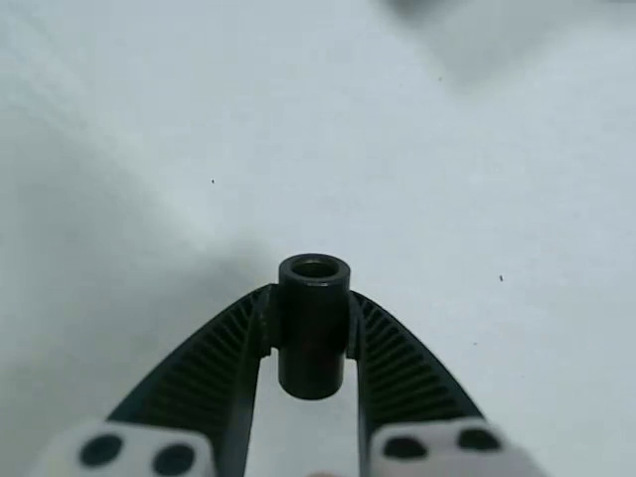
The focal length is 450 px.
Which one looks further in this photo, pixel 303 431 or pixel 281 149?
pixel 303 431

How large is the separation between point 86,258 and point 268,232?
71 mm

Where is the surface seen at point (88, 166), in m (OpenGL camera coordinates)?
(-0.087, 0.027, -0.165)

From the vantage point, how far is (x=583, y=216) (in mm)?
168

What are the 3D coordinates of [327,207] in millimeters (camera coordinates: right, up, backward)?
(0, 12, -167)

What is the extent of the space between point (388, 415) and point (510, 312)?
10.9 centimetres

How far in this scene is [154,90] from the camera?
15.9 centimetres

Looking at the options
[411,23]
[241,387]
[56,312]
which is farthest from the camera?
[56,312]

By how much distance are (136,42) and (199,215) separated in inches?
2.50

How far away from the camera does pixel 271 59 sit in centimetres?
15.7

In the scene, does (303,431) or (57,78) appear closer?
(57,78)

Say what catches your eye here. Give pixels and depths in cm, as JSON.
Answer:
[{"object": "upright black sleeve", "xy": [313, 328], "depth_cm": 12.8}]

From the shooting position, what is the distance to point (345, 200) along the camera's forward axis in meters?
0.167

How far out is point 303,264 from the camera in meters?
0.138

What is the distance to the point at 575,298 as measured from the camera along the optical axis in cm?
17.4

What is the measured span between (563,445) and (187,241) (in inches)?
6.84

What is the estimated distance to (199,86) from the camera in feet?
0.521

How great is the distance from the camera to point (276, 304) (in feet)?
0.436
